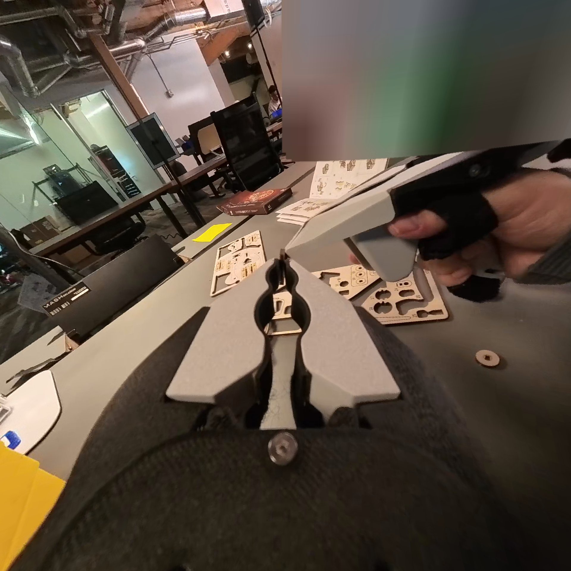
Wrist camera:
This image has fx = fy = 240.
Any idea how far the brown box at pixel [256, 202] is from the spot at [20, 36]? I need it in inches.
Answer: It's about 219.9 inches.
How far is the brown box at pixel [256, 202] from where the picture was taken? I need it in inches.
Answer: 21.8 inches from the camera.
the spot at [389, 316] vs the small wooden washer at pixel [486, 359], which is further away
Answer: Looks like the spot at [389, 316].
